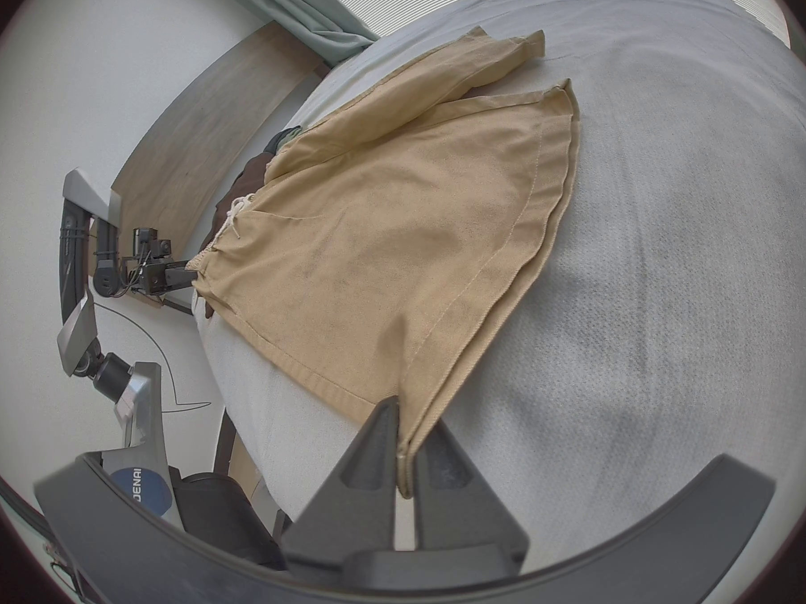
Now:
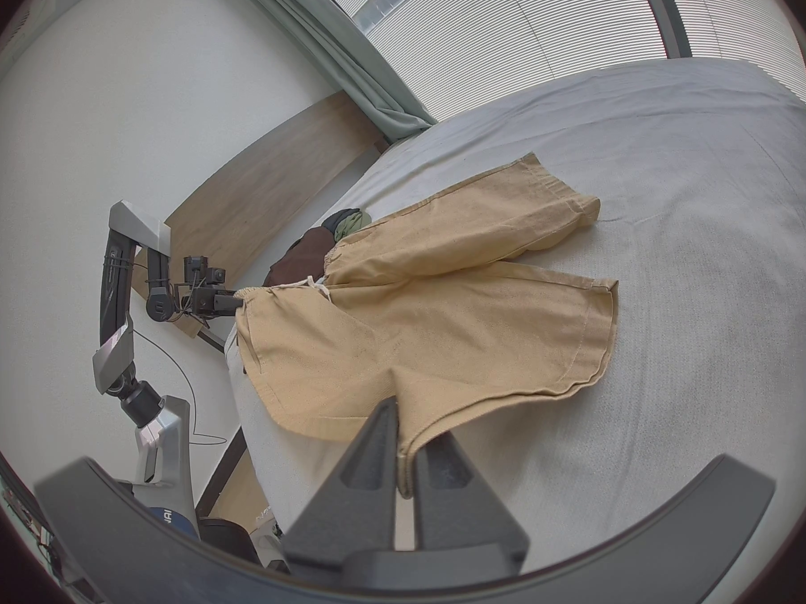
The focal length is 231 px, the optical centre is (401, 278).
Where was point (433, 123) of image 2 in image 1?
[376, 39]
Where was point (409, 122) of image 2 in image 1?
[349, 41]
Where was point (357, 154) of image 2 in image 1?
[296, 82]
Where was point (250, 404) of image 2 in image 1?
[216, 345]
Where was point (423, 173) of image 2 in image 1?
[365, 76]
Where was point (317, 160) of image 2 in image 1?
[253, 95]
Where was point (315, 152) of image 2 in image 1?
[250, 87]
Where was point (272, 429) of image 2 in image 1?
[235, 356]
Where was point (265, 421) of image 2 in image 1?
[229, 351]
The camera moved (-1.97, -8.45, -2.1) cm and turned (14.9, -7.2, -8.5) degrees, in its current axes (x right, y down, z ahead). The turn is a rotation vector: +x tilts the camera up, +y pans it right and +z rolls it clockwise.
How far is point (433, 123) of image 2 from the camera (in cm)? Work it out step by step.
In image 1: (376, 39)
Lens distortion: too large to triangulate
Depth ≈ 113.0 cm
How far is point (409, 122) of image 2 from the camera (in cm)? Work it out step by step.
In image 1: (349, 41)
Lens distortion: too large to triangulate
Depth ≈ 112.2 cm
